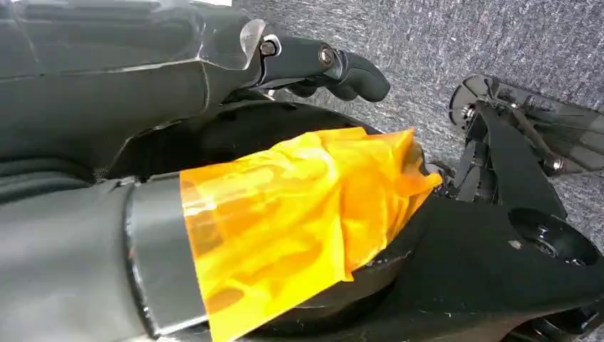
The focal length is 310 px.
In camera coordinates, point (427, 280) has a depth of 15.5cm.
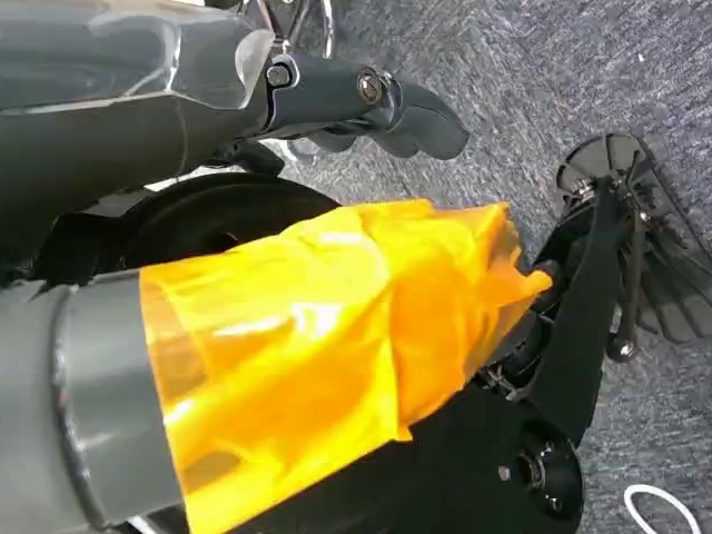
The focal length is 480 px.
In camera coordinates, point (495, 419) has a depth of 25.2cm.
